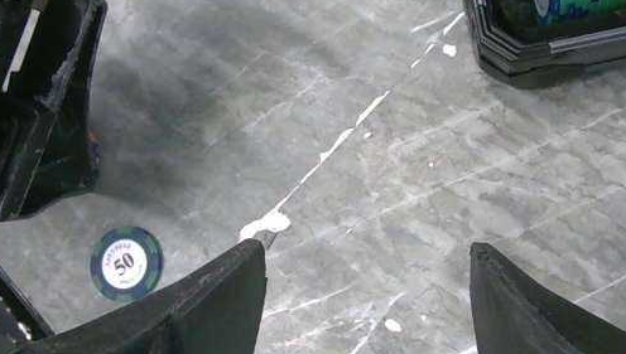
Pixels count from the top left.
the point at [91, 214] camera depth: 31.7 cm
the point at [612, 340] camera depth: 7.4 cm
depth at the point at [428, 156]: 27.2 cm
the point at [90, 342] or the point at [429, 47] in front: the point at [90, 342]
the point at [453, 175] distance from viewpoint: 26.7 cm
depth to the point at [248, 226]: 29.2 cm
3D dist the point at [429, 47] to the point at [428, 156]: 5.8 cm
the point at [91, 214] / the point at [453, 175] distance: 19.8 cm
